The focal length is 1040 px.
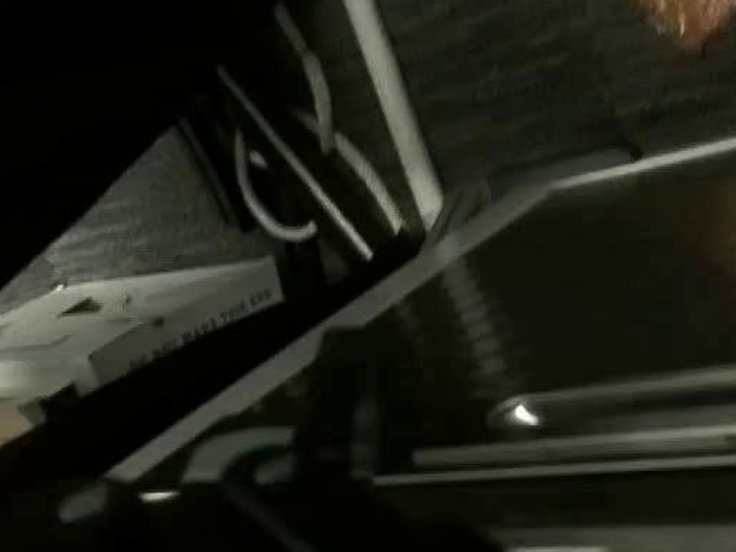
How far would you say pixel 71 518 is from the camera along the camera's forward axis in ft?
0.357

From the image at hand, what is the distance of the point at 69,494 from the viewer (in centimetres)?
11.5

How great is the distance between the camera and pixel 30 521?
11.1 centimetres

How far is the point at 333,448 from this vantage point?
124 mm

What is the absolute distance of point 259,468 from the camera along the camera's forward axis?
0.116 meters
